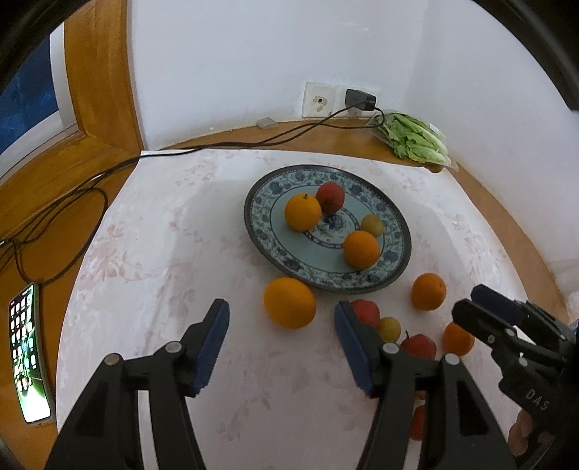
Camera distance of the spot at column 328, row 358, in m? approx. 0.146 m
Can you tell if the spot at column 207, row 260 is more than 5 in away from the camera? yes
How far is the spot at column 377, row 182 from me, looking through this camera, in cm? approx. 29.7 cm
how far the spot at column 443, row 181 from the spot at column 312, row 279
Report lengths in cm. approx. 37.3 cm
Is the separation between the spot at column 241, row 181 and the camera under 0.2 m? no
